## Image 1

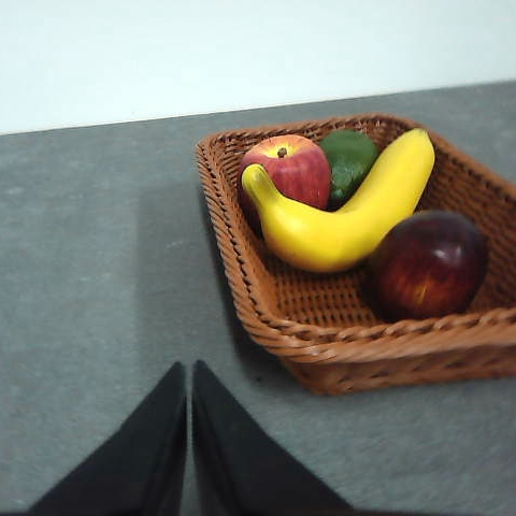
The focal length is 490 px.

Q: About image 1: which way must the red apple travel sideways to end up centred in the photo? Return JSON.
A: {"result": "left"}
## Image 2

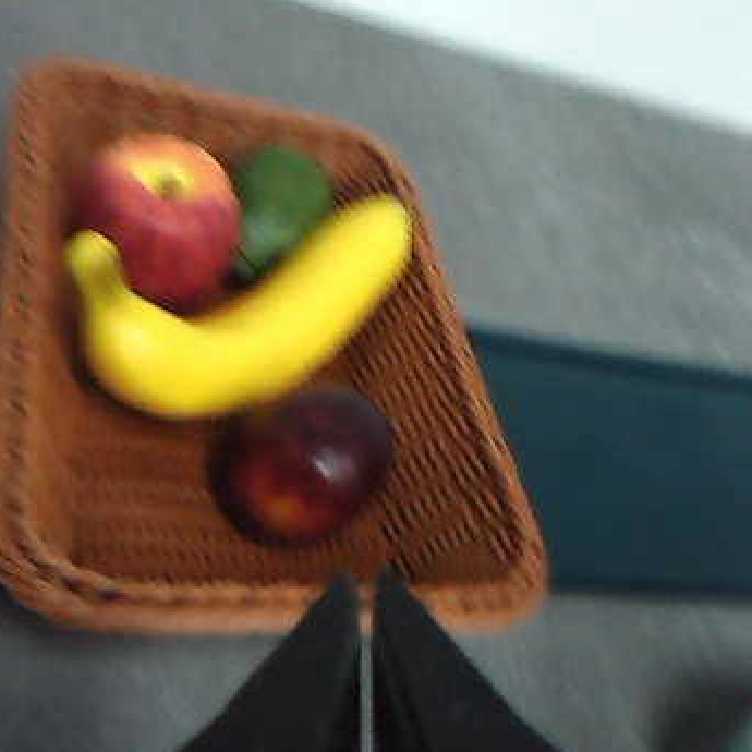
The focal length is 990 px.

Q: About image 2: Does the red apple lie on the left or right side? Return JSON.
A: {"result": "left"}
